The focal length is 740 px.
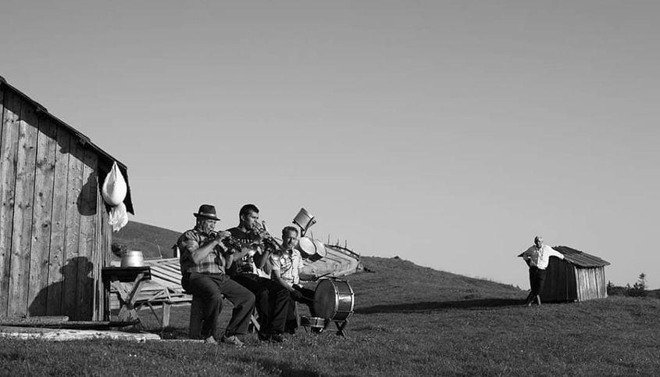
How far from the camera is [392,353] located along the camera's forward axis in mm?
12398

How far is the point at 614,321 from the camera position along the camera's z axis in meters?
24.7

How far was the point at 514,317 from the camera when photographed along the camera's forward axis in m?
24.7

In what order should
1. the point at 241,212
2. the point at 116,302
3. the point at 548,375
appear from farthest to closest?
the point at 116,302, the point at 241,212, the point at 548,375

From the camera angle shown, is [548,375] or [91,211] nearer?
[548,375]

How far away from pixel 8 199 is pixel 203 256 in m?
6.06

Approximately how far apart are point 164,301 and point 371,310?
9.10 meters

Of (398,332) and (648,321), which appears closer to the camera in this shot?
(398,332)

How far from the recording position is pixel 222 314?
89.5ft

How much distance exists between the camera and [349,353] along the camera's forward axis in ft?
38.8

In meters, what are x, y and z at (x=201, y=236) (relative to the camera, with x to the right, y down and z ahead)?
(-2.14, 0.80, 12.20)

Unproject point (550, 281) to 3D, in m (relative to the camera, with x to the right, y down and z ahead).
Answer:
(9.14, 3.84, 30.48)

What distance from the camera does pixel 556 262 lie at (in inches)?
1215

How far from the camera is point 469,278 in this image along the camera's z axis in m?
46.4

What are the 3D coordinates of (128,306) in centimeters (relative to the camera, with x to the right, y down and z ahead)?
(-506, 297, 1847)

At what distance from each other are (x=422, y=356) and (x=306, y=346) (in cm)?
194

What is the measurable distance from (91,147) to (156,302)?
16770 millimetres

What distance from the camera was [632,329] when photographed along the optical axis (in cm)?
2212

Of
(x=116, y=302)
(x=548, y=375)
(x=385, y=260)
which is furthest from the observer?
(x=385, y=260)

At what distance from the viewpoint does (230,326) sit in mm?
12148

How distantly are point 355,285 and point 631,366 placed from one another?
25.9 meters

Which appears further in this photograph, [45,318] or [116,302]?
[116,302]

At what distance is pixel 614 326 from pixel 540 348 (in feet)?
34.9
